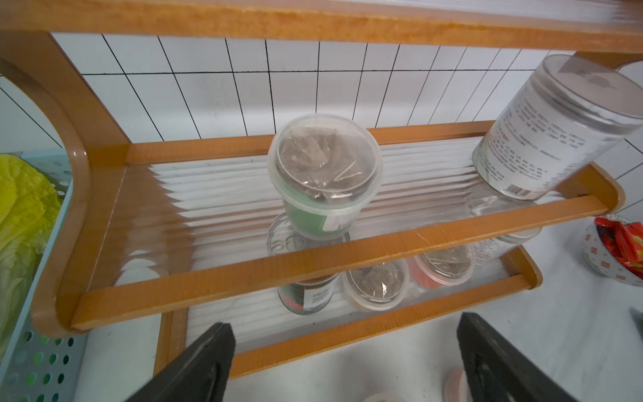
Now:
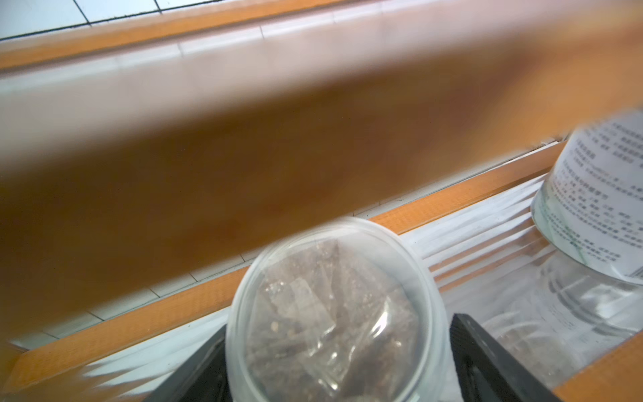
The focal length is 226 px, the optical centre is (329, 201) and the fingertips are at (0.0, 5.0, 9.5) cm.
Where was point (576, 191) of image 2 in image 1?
[497, 137]
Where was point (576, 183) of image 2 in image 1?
[498, 132]
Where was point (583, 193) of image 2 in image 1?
[499, 138]
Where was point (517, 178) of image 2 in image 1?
[470, 131]
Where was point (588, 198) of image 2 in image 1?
[501, 141]
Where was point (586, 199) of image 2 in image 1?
[499, 141]
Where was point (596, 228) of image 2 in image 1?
[498, 159]
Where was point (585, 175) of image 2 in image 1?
[504, 127]
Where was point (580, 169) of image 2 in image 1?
[503, 123]
